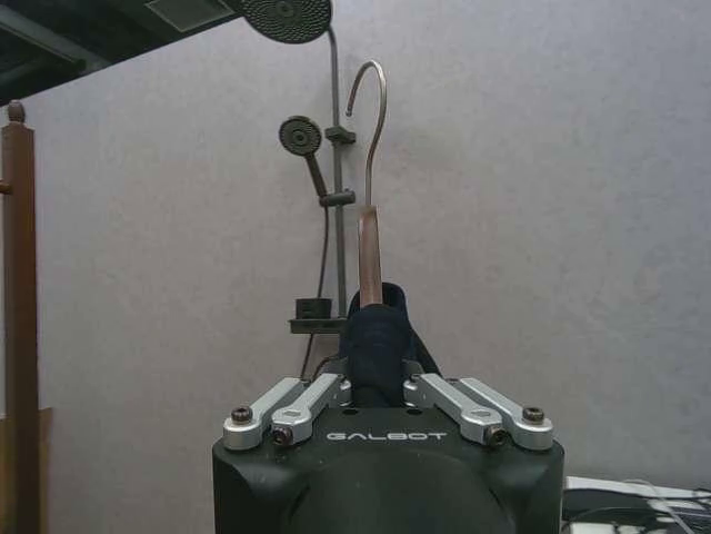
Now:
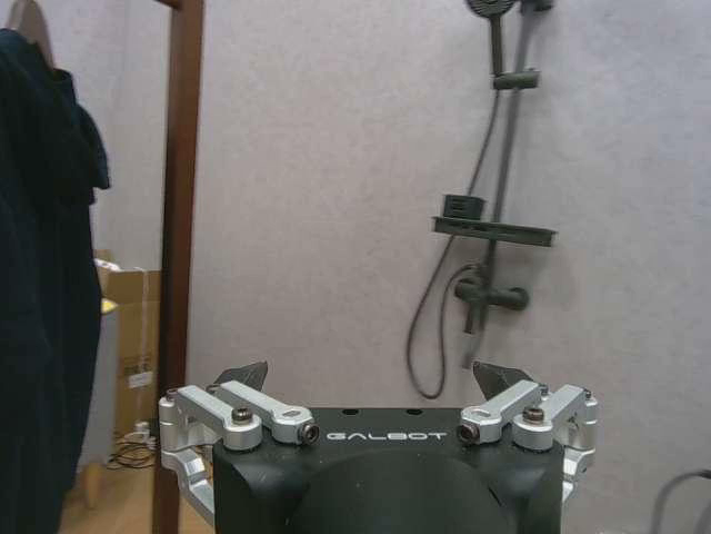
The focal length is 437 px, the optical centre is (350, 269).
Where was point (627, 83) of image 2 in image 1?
[418, 194]
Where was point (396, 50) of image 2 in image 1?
[242, 179]
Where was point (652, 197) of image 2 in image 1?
[454, 280]
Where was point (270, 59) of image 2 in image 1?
[136, 193]
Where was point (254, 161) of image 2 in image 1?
[130, 286]
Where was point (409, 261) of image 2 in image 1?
[278, 361]
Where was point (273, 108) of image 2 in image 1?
[143, 235]
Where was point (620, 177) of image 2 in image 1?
[429, 266]
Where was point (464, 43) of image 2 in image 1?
[295, 171]
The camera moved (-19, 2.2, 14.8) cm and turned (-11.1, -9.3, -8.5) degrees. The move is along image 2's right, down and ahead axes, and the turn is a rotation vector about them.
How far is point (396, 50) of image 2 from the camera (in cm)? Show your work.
Same point in image 1: (242, 179)
Lens distortion: small
Without the rotation = (242, 179) rotated by (11.1, 9.3, 8.5) degrees = (332, 79)
Parallax in x = 332 - 396 = -64 px
Pixels from centre = 332 - 350 = -18 px
Depth = (focal length × move right - pixels from centre × move ahead) / parallax = (437 × (-19) - (-18) × 14.8) / (-64) = (-8303 - (-266.4)) / (-64) = -8036.6 / (-64) = 125.6 cm
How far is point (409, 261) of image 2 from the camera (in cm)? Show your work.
Same point in image 1: (278, 361)
Lens distortion: small
Without the rotation = (278, 361) rotated by (11.1, 9.3, 8.5) degrees = (344, 268)
Parallax in x = 344 - 409 = -65 px
Pixels from centre = 344 - 350 = -6 px
Depth = (focal length × move right - pixels from centre × move ahead) / parallax = (437 × (-19) - (-6) × 14.8) / (-65) = (-8303 - (-88.8)) / (-65) = -8214.2 / (-65) = 126.4 cm
